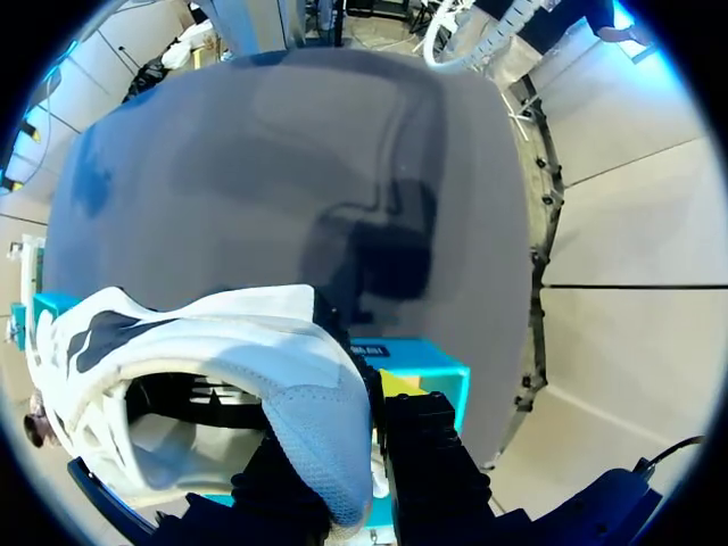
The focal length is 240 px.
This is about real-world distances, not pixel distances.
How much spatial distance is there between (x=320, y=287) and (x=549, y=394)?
160.9 centimetres

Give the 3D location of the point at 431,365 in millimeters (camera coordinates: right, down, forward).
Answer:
(79, 98, 250)

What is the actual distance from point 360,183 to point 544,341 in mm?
1590

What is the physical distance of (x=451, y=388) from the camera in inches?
9.78

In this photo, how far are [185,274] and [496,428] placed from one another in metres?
0.695

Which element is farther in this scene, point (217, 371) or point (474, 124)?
point (474, 124)

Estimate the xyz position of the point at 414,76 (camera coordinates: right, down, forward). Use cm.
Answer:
(12.0, -45.5, 39.0)

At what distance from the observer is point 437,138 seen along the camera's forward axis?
39.0 centimetres

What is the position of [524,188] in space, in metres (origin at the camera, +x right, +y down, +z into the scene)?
(0.355, -0.197, 0.408)

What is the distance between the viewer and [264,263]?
1.175ft

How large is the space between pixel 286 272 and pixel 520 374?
50.1 cm

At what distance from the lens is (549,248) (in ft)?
4.076

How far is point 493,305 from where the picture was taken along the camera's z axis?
393mm

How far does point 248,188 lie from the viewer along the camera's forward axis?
356 mm

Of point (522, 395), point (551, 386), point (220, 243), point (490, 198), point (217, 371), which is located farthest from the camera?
point (522, 395)

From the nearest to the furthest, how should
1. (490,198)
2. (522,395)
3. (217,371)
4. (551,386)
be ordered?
(217,371) → (490,198) → (551,386) → (522,395)

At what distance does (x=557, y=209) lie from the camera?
1.258 m

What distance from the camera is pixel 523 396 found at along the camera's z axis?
1206 millimetres

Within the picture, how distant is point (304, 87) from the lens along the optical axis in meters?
0.367

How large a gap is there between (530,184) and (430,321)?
5.026 ft

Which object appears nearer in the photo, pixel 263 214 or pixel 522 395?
pixel 263 214

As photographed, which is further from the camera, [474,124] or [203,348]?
[474,124]

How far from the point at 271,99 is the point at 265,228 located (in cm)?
28.2
